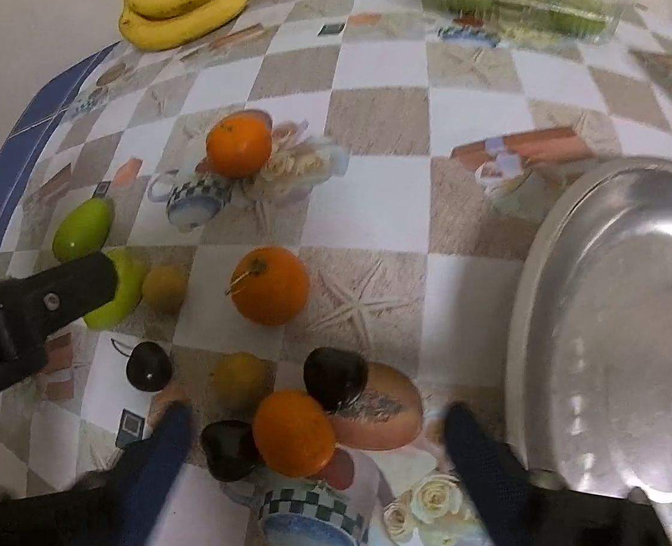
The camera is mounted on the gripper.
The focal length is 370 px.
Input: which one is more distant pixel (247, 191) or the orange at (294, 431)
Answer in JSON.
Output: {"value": "pixel (247, 191)"}
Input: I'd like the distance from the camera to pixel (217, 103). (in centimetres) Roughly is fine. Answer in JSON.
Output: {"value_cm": 26}
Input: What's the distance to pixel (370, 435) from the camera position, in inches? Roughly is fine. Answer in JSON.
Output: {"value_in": 6}
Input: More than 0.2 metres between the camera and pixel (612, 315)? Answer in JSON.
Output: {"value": false}
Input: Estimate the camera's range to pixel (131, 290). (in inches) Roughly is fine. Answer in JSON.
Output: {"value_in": 7}
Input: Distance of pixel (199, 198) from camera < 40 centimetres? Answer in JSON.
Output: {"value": true}
